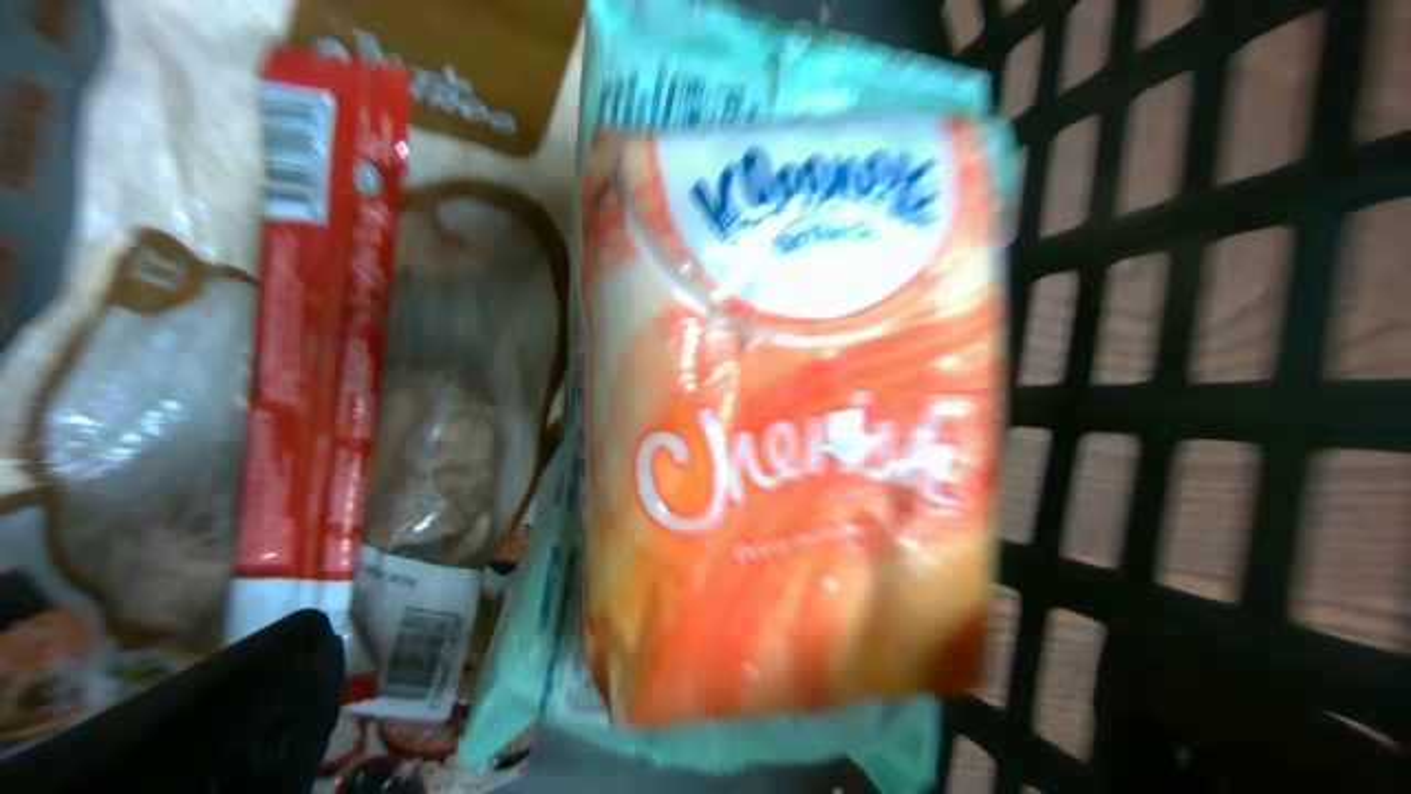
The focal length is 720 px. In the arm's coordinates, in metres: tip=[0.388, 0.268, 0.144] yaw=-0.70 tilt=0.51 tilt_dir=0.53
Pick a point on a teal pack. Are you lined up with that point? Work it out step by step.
Teal pack: pixel (693, 65)
Where the gripper would land: (701, 652)
Gap right in the image ≈ -0.001 m
Gap up in the image ≈ 0.085 m
Image right, in the arm's axes = (cos(yaw), sin(yaw)) = (cos(-0.70), sin(-0.70)) = (0.765, -0.644)
Image up, in the arm's axes = (-sin(yaw), cos(yaw)) = (0.644, 0.765)
Move = gap right * image right + gap up * image up = -0.001 * (0.765, -0.644) + 0.085 * (0.644, 0.765) = (0.054, 0.066) m
Target = tip + move = (0.388, 0.268) + (0.054, 0.066) = (0.442, 0.334) m
Distance to move = sqrt(0.054^2 + 0.066^2) = 0.085 m
Lined up (within 0.02 m)? 0.085 >= 0.02, so no
